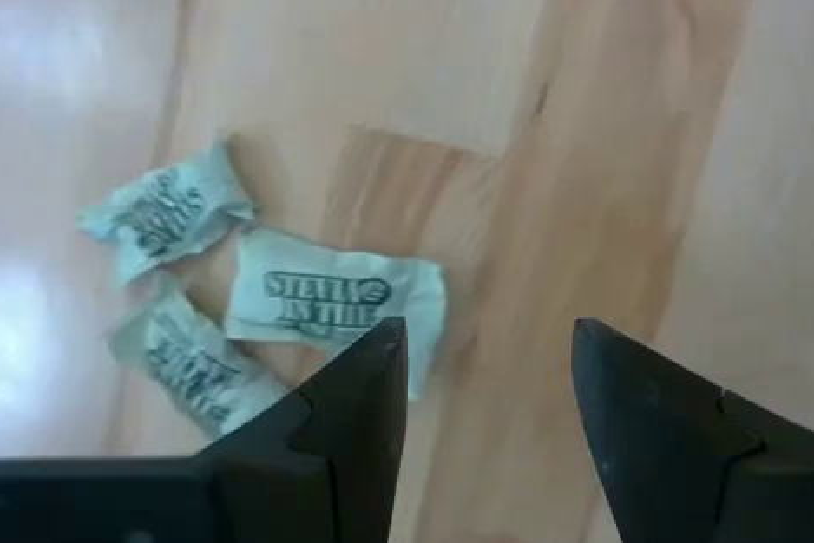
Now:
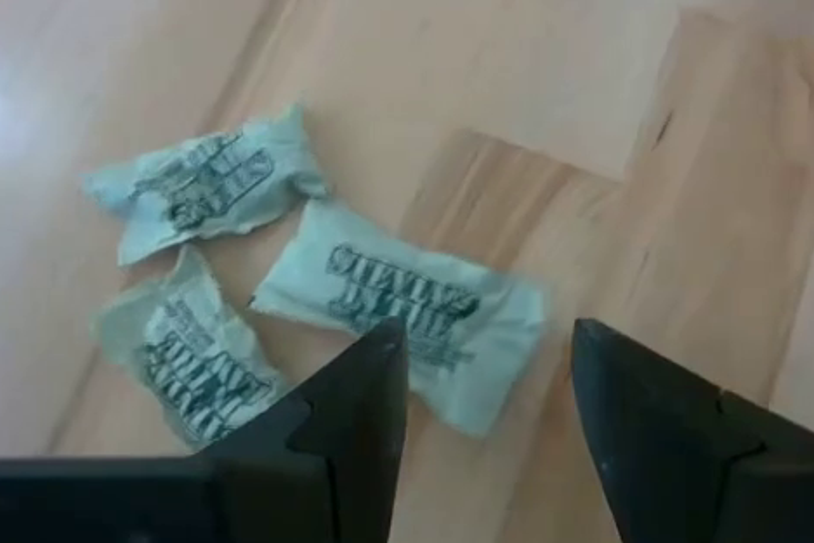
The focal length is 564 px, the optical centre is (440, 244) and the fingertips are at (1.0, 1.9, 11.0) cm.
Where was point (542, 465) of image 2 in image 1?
[462, 410]
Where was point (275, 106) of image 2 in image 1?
[203, 135]
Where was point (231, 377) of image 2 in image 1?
[211, 369]
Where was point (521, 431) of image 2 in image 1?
[441, 383]
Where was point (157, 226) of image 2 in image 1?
[134, 253]
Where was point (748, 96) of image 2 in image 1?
[627, 43]
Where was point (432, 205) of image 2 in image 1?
[342, 207]
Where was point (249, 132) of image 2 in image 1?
[182, 172]
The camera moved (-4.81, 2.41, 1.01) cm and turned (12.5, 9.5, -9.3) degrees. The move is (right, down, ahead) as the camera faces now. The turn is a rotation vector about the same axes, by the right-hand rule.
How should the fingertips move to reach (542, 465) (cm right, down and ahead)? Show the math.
Same point in image 1: (462, 410)
Lens distortion: small
With the camera's turn undone = (462, 410) rotated by (-12.5, -9.5, 9.3) degrees = (325, 552)
Disparity in x = 325 − 542 = -217 px
Pixels from centre = 325 − 440 = -115 px
Depth = (focal length × move right − pixels from centre × move ahead) / disparity = (564 × (-4.81) − (-115) × 1.01) / (-217) = (-2712.84 − (-116.15)) / (-217) = -2596.69 / (-217) = 12.0 cm
Right of the camera = (x − centre x) × depth / focal length = (542 − 440) × 12.0 / 564 = 2.2 cm
Down from the camera = (y − centre y) × depth / focal length = (465 − 244) × 12.0 / 564 = 4.7 cm
Offset = (right, down, depth) − fingertips = (2.2, 4.7, 12.0) − (1.0, 1.9, 11.0) = (1.2, 2.8, 1.0) cm
Would the fingertips close on that exact spot? no
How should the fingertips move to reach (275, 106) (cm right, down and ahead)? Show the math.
Same point in image 1: (203, 135)
Lens distortion: small
With the camera's turn undone = (203, 135) rotated by (-12.5, -9.5, 9.3) degrees = (105, 208)
Disparity in x = 105 − 275 = -170 px
Pixels from centre = 105 − 440 = -335 px
Depth = (focal length × move right − pixels from centre × move ahead) / disparity = (564 × (-4.81) − (-335) × 1.01) / (-170) = (-2712.84 − (-338.35)) / (-170) = -2374.49 / (-170) = 14.0 cm
Right of the camera = (x − centre x) × depth / focal length = (275 − 440) × 14.0 / 564 = -4.1 cm
Down from the camera = (y − centre y) × depth / focal length = (106 − 244) × 14.0 / 564 = -3.4 cm
Offset = (right, down, depth) − fingertips = (-4.1, -3.4, 14.0) − (1.0, 1.9, 11.0) = (-5.1, -5.3, 3.0) cm
Would the fingertips close on that exact spot? no
